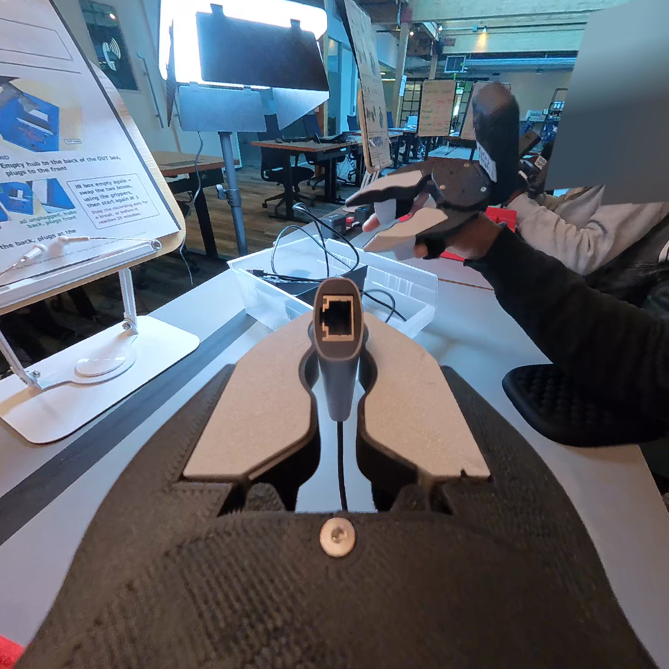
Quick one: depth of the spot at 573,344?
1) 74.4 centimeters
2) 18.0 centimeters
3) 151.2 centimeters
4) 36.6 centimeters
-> 4
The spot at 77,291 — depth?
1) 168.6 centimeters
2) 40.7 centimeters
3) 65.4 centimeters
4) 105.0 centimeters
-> 1
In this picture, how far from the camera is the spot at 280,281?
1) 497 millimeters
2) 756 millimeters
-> 1
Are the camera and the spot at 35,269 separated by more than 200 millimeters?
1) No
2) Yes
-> 2
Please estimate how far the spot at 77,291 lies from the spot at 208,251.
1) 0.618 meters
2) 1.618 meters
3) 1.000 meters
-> 3
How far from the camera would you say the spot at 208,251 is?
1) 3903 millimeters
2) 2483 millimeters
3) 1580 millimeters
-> 2
